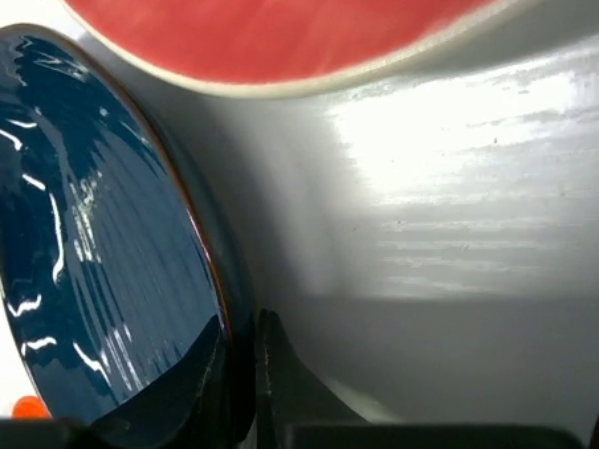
Q1. Which is farther out, pixel x=573, y=375 or pixel x=138, y=297?
A. pixel x=573, y=375
B. pixel x=138, y=297
A1. B

Q2. Which is farther out, pixel x=37, y=135 or pixel x=400, y=129?
A. pixel x=400, y=129
B. pixel x=37, y=135
A2. B

Q3. Which is farther out, pixel x=390, y=152 or pixel x=106, y=374?
A. pixel x=390, y=152
B. pixel x=106, y=374
A3. B

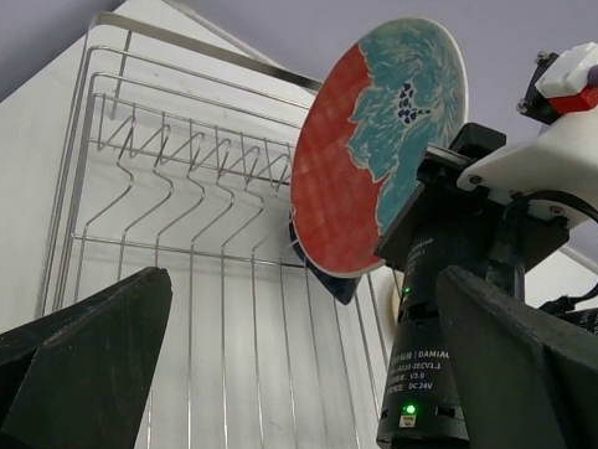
Q4. Which is farther out, pixel x=413, y=78 or pixel x=60, y=315?
A. pixel x=413, y=78
B. pixel x=60, y=315
A4. A

Q5. Which is farther out, pixel x=493, y=123 or pixel x=77, y=166?
A. pixel x=493, y=123
B. pixel x=77, y=166
A5. A

Q6. Which is farther out, pixel x=478, y=237 or pixel x=477, y=341?
A. pixel x=477, y=341
B. pixel x=478, y=237
A6. B

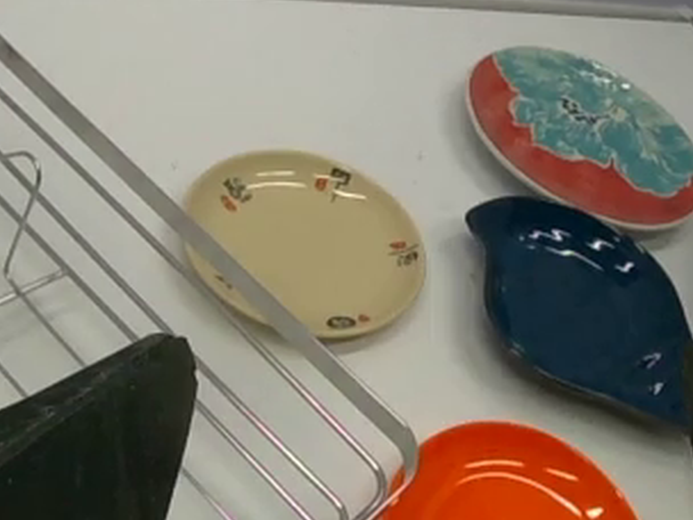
Q7. Which is farther out, pixel x=249, y=450 or pixel x=548, y=249?
A. pixel x=548, y=249
B. pixel x=249, y=450
A7. A

Q8. Which is farther out, pixel x=368, y=320 or pixel x=361, y=19?
A. pixel x=368, y=320
B. pixel x=361, y=19
A8. B

